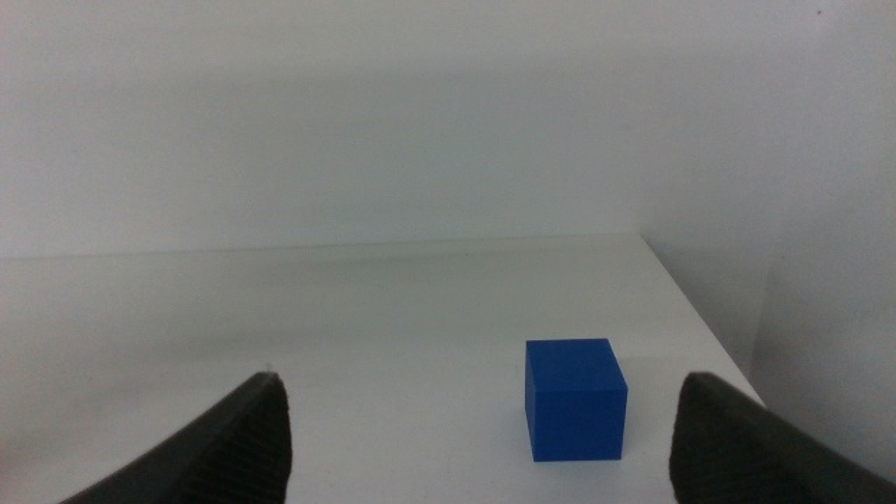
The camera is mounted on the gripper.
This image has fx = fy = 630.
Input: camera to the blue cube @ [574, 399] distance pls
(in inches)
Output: about 13.4 inches
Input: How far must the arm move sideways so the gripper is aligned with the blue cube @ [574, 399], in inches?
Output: 2.5 inches right
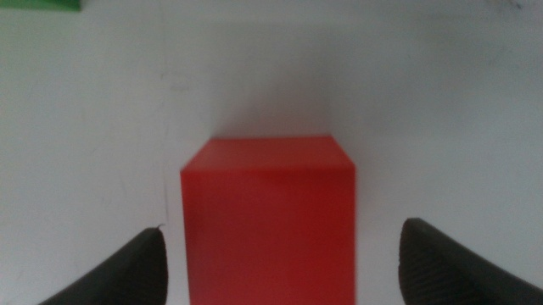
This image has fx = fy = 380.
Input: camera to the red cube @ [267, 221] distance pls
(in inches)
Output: about 4.5 inches
